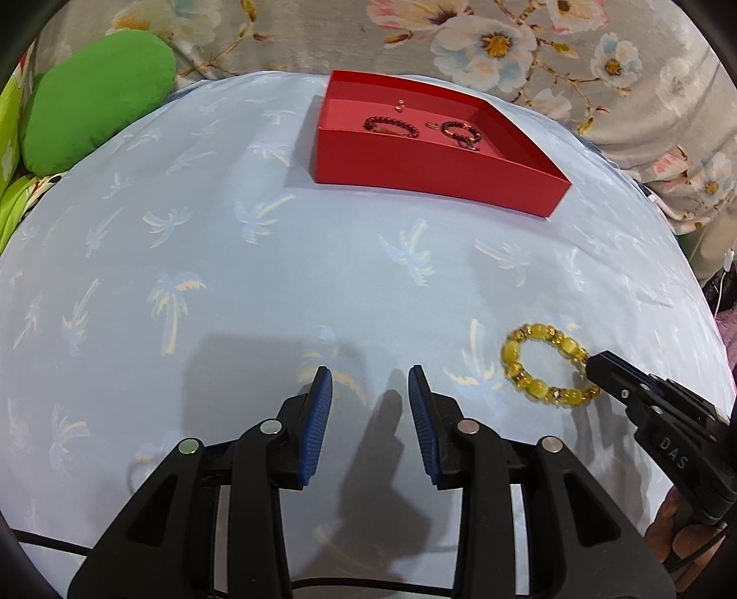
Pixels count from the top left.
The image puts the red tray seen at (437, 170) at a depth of 20.4 cm.
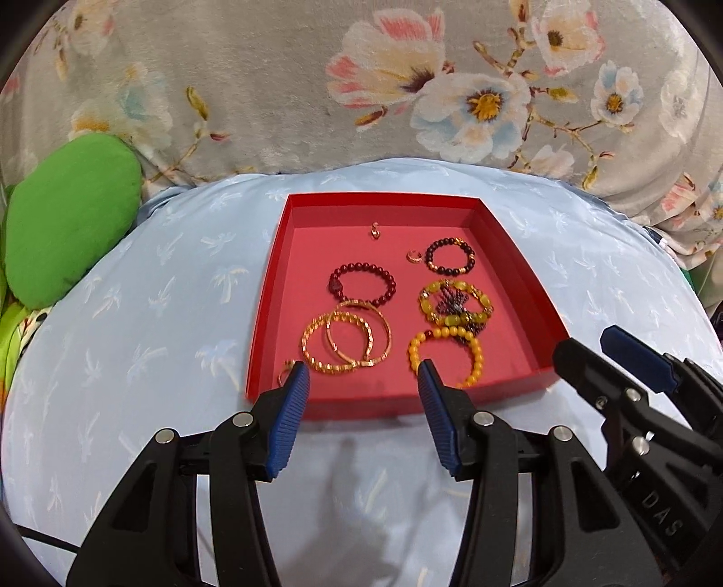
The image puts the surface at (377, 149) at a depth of 44.3 cm.
